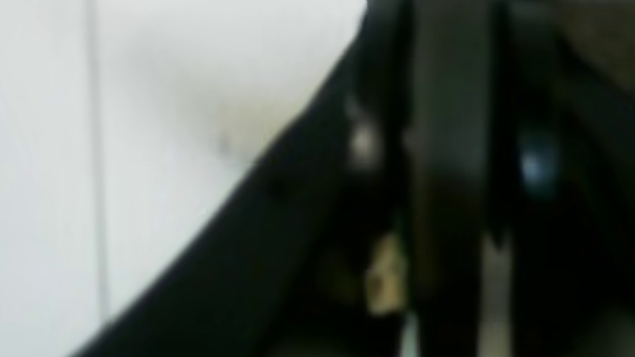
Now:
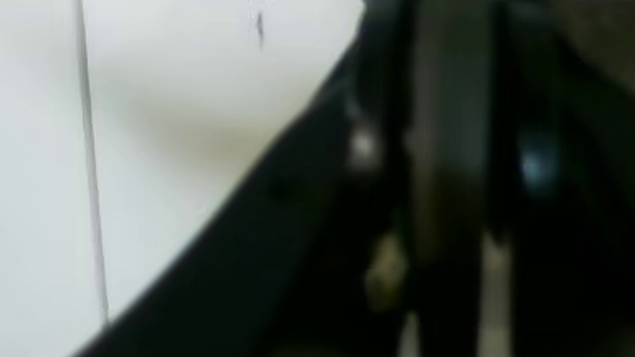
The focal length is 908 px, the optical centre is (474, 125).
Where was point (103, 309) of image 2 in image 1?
out of view
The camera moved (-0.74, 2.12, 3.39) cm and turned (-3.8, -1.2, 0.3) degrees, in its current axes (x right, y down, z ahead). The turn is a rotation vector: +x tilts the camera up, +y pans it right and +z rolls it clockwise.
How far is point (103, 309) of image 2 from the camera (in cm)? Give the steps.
Same point in image 1: out of view, so can't triangulate
Depth ≈ 20.6 cm
